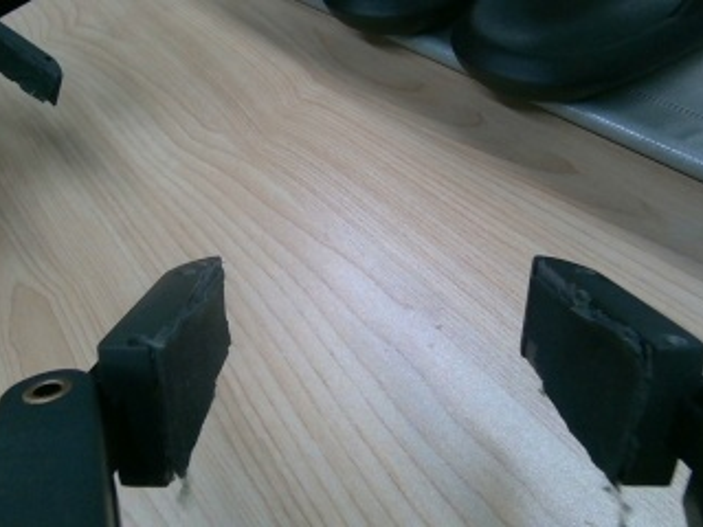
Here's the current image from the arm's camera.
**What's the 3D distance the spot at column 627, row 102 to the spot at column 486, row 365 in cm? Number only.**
13.9

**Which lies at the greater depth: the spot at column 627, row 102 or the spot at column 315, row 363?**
spot at column 627, row 102

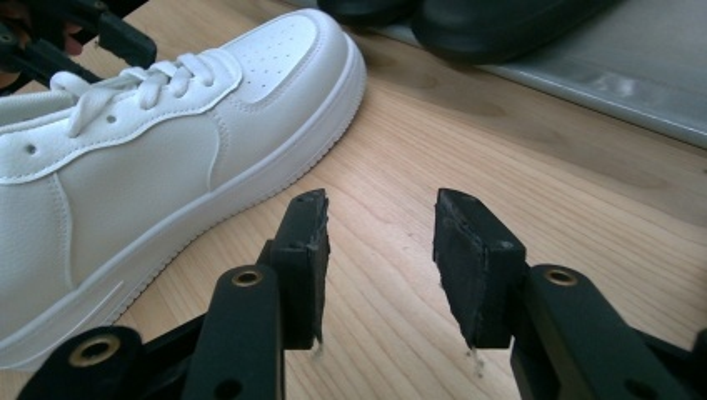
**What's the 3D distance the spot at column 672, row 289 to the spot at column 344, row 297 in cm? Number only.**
13.6

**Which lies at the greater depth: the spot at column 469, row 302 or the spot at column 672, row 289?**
spot at column 672, row 289

